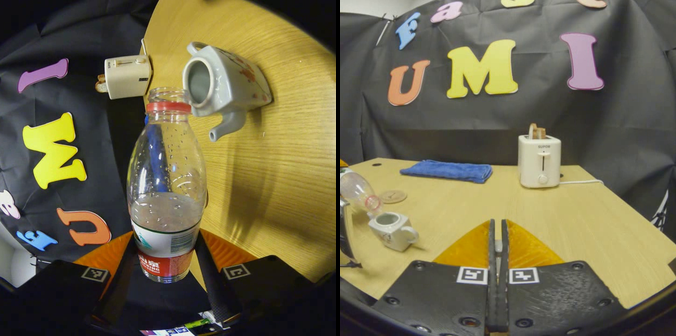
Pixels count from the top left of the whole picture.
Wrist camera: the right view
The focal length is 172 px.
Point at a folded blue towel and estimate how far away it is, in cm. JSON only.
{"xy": [448, 170], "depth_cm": 64.4}
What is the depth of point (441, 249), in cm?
22.6
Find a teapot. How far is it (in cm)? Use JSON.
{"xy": [391, 227], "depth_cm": 18.8}
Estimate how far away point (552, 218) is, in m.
0.332
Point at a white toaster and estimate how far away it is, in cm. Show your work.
Location: (539, 161)
Endpoints: (518, 161), (560, 162)
Span in the image = sqrt((560 - 518)^2 + (162 - 161)^2) = 42 px
True span: about 12.8 cm
Depth = focal length * true span / span in the image = 172 * 12.8 / 42 = 52.4 cm
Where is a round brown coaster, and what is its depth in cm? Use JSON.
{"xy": [393, 196], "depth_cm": 41.0}
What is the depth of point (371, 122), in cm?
93.0
